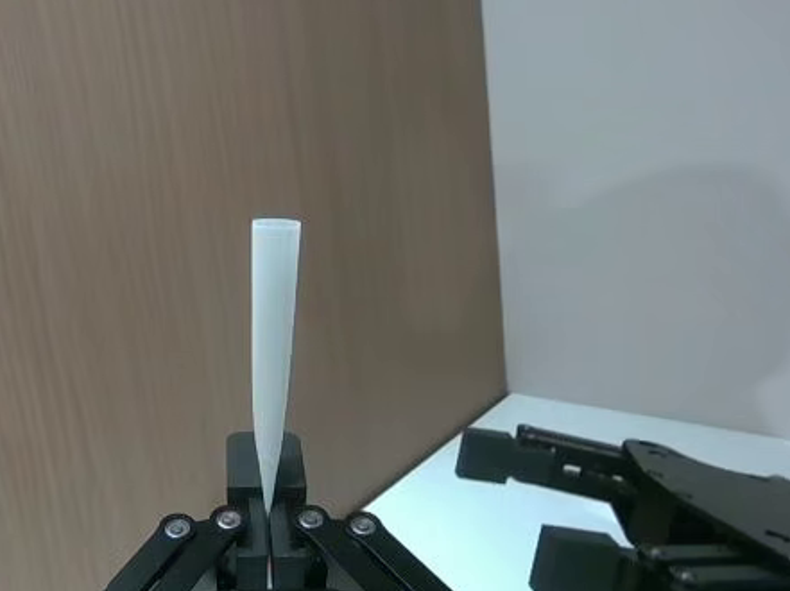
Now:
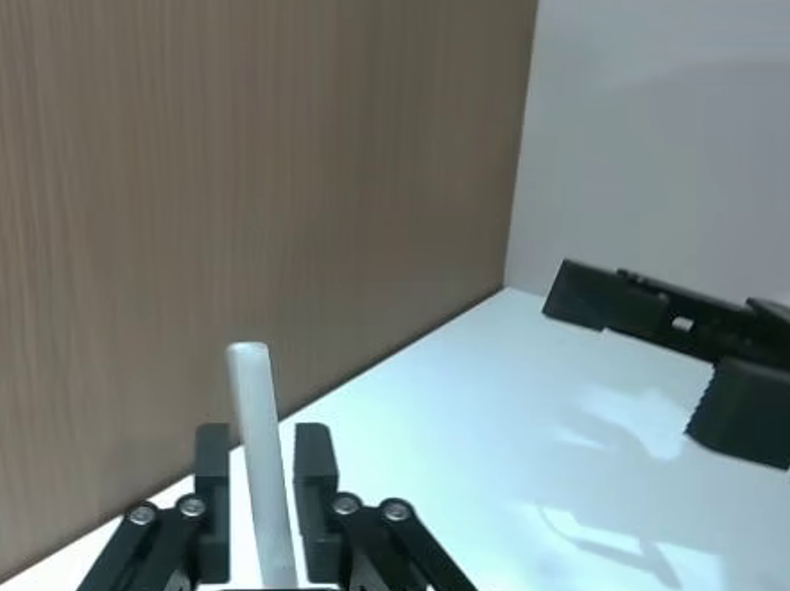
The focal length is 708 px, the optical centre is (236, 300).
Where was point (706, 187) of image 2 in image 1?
[674, 285]
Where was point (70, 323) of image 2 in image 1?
[93, 491]
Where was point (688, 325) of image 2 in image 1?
[577, 470]
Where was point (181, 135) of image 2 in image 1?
[175, 314]
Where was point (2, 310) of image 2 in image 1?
[32, 489]
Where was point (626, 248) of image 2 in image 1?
[614, 346]
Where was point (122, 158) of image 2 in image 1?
[125, 343]
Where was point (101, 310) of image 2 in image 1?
[119, 476]
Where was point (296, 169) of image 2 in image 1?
hidden
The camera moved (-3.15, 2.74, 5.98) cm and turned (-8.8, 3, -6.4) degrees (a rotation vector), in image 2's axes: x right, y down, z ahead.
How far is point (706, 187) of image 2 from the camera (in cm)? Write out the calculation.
Match in image 1: (674, 285)
Lens distortion: small
Corrected for the turn = (674, 285) rotated by (8.8, -3, 6.4) degrees = (633, 224)
Parallax in x = 633 - 706 = -73 px
Pixels from centre = 633 - 236 = 397 px
Depth = (focal length · move right - pixels from centre · move ahead) / parallax = (708 · (-3.15) - 397 · 5.98) / (-73) = (-2230.2 - 2374.06) / (-73) = -4604.26 / (-73) = 63.1 cm
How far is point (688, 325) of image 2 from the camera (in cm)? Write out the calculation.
Match in image 1: (577, 470)
Lens distortion: small
Corrected for the turn = (577, 470) rotated by (8.8, -3, 6.4) degrees = (510, 389)
Parallax in x = 510 - 688 = -178 px
Pixels from centre = 510 - 236 = 274 px
Depth = (focal length · move right - pixels from centre · move ahead) / parallax = (708 · (-3.15) - 274 · 5.98) / (-178) = (-2230.2 - 1638.52) / (-178) = -3868.72 / (-178) = 21.7 cm
